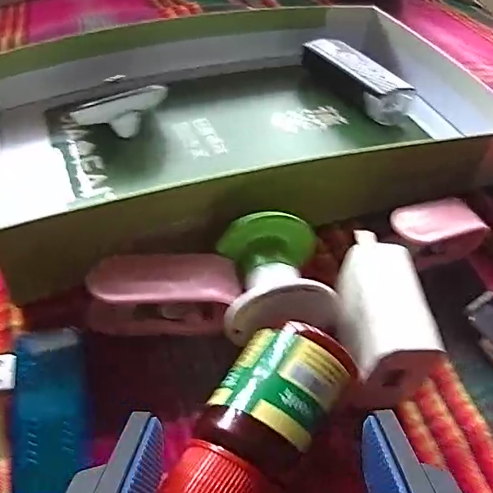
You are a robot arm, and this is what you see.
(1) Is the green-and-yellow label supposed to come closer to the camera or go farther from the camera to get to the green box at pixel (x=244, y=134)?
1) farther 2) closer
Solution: 1)
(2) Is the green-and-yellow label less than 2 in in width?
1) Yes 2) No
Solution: 1)
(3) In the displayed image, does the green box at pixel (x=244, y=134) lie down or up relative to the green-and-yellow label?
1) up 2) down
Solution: 1)
